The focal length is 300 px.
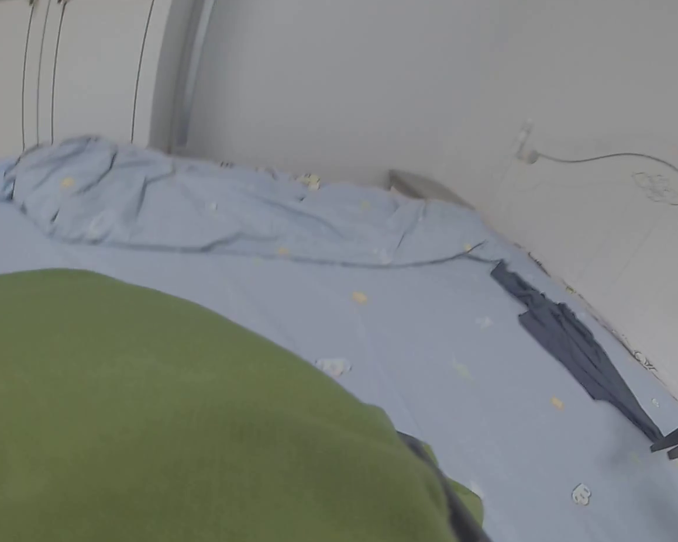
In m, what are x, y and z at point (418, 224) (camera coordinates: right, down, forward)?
(0.232, -0.138, 0.863)

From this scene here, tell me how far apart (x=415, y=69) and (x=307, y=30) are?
0.602 meters

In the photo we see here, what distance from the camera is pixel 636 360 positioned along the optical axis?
73.2 cm

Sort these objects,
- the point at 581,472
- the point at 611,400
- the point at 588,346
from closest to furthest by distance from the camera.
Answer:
the point at 581,472 → the point at 611,400 → the point at 588,346

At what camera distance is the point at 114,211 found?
0.509 m

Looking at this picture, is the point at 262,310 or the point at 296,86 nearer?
the point at 262,310

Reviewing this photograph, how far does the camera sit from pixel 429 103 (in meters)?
1.568

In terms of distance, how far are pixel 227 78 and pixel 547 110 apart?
1.502 meters

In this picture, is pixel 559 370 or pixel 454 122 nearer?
pixel 559 370

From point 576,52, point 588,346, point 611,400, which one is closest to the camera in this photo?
point 611,400

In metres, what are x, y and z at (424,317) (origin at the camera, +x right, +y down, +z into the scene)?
(0.174, 0.094, 0.596)

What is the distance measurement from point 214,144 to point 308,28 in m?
0.703

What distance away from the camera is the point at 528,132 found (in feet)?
4.082

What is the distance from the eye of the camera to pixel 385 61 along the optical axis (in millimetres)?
1366

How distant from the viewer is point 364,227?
0.748 meters

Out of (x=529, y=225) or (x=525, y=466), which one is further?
(x=529, y=225)

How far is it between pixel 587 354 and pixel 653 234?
0.572 meters

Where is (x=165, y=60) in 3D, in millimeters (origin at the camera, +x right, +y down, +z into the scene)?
(-584, -686, 813)

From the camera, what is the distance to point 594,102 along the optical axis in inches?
36.30

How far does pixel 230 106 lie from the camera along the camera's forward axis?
1314 millimetres

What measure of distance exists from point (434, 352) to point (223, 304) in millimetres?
369

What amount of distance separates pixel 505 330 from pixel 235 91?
4.804ft

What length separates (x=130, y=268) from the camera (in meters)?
0.463
